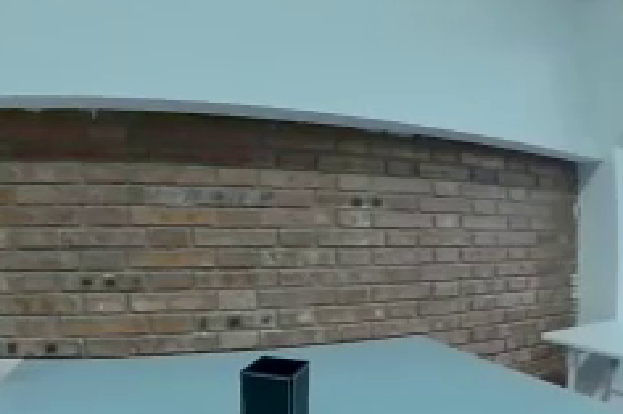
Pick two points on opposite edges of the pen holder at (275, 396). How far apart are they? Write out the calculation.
Physical span ≈ 9.7 cm
Opposite edges: (241, 398), (307, 398)
Span in pixels = 307 - 241 = 66 px
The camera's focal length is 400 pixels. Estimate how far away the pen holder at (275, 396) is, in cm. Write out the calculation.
Depth = focal length × physical span / span in pixels = 400 × 9.7 / 66 = 58.8 cm
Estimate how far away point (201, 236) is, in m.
1.037
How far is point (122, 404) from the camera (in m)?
0.695
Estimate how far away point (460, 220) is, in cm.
126.1
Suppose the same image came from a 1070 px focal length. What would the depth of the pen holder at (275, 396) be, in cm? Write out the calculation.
Depth = focal length × physical span / span in pixels = 1070 × 9.7 / 66 = 157.3 cm
